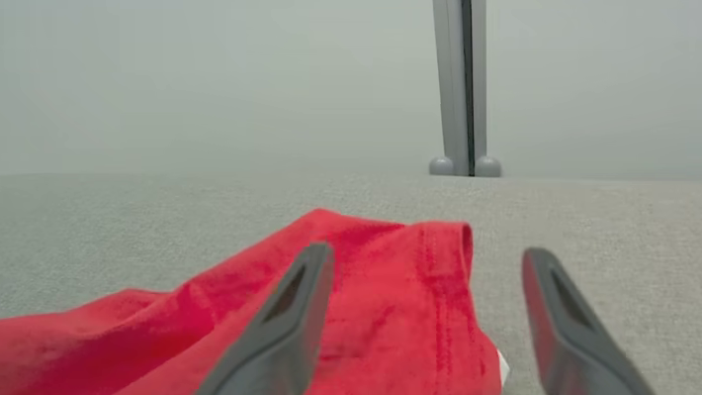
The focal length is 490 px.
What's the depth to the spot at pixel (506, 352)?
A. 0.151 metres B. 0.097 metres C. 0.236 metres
C
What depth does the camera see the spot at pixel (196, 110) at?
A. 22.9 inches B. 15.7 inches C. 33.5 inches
C
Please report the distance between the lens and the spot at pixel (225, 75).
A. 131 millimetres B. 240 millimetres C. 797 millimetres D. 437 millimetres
C
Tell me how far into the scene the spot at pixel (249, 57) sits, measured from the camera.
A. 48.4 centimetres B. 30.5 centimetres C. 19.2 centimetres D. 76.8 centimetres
D
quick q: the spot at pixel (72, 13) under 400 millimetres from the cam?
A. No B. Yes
A
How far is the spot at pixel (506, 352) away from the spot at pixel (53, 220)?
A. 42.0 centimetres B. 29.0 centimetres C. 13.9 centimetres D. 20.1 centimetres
A
